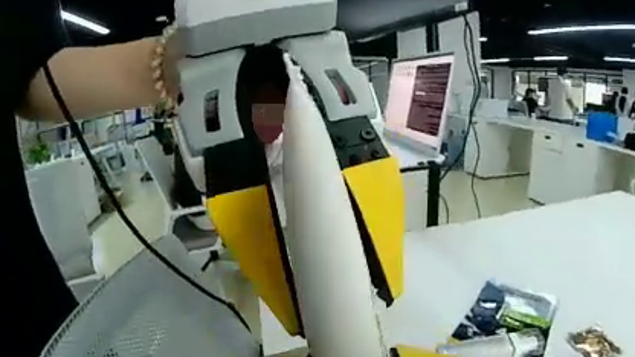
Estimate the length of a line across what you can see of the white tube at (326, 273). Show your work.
Physical size ≈ 1.9 cm
Opposite edges: (295, 281), (365, 264)
Apparent size = √((365 - 295)² + (281 - 264)²) = 72 px
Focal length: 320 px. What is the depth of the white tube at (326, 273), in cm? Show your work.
Distance = focal length · physical size / apparent size = 320 · 1.9 / 72 = 8.4 cm
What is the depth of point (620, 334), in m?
0.297
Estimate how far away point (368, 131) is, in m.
0.123
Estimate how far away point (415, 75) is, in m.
0.777
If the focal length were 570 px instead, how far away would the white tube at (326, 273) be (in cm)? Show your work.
Distance = focal length · physical size / apparent size = 570 · 1.9 / 72 = 15.0 cm
